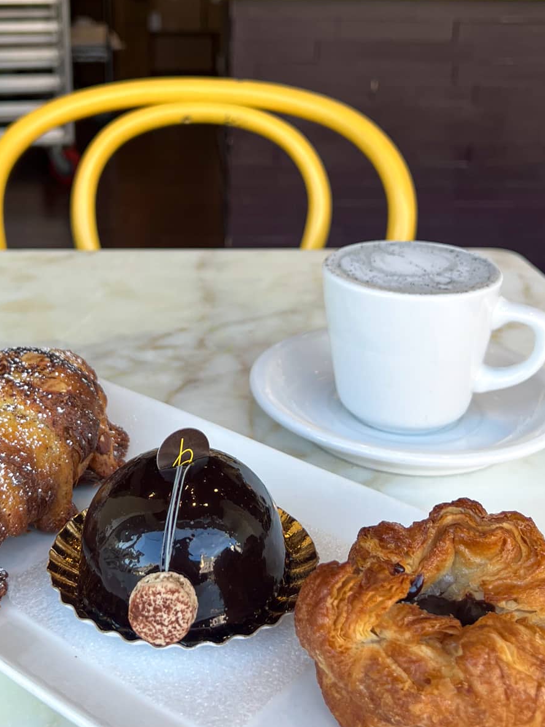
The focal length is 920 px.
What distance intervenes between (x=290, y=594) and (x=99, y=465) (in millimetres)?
162

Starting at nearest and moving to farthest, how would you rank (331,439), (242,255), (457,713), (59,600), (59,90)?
(457,713) → (59,600) → (331,439) → (242,255) → (59,90)

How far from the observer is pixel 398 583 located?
0.42m

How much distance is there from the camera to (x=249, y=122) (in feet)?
4.43

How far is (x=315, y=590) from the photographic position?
16.6 inches

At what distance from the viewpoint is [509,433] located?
670 millimetres

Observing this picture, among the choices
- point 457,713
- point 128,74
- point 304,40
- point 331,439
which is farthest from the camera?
point 128,74

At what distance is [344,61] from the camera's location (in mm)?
2599

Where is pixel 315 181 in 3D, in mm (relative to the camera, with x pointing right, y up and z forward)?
(63, 265, 1333)

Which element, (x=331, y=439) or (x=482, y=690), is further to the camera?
(x=331, y=439)

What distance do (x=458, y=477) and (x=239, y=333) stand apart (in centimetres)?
29

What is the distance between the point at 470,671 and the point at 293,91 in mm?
1155

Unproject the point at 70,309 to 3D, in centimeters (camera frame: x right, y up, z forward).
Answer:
(-20, 5, 92)

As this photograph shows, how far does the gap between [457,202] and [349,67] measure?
542 millimetres

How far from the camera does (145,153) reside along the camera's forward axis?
469 cm

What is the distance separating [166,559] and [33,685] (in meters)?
0.08

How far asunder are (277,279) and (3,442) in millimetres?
552

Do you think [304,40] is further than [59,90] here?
No

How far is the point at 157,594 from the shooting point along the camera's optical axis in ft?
1.37

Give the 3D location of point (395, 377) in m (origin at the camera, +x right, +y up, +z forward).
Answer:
(0.08, -0.01, 0.65)

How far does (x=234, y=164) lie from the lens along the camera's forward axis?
8.77ft

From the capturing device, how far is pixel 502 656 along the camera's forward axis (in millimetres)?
392

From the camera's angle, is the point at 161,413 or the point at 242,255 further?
the point at 242,255
